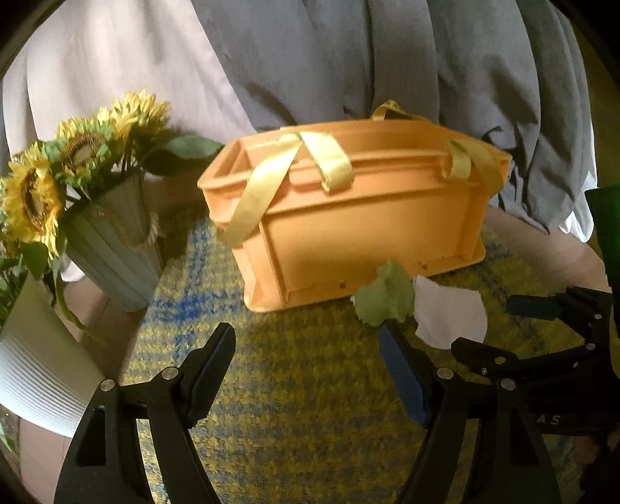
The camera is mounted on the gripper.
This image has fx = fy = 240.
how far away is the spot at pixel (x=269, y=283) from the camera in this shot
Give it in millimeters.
Roughly 217 mm.
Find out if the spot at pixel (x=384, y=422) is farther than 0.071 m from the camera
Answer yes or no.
Yes.
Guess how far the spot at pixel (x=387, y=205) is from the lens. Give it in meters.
Roughly 0.185 m.
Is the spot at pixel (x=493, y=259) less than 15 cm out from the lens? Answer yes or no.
No.
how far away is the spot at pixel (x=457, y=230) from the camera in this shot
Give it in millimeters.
Roughly 217 mm.
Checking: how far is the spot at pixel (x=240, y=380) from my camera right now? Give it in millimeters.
Roughly 180 mm.
